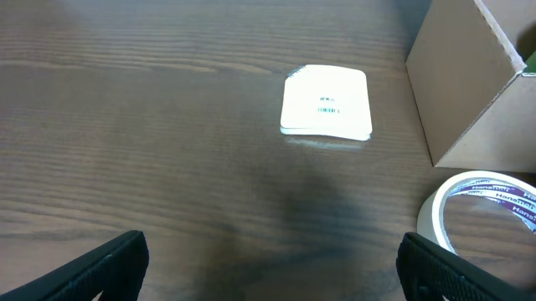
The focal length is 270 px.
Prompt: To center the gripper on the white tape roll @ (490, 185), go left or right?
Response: right

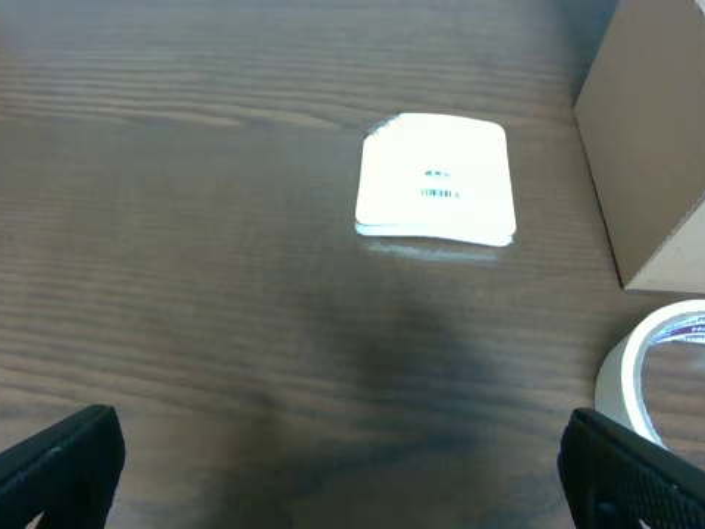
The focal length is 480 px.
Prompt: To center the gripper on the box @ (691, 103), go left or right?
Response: right

